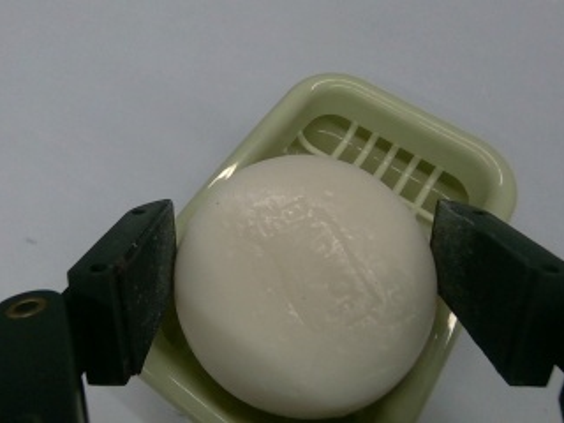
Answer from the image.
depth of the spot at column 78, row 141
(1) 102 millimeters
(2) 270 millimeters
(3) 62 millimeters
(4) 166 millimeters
4
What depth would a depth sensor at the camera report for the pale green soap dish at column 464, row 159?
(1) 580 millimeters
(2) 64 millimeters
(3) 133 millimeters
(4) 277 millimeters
3
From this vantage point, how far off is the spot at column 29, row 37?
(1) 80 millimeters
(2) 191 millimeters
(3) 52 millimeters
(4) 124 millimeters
2
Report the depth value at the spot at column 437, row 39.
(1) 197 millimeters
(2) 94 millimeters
1
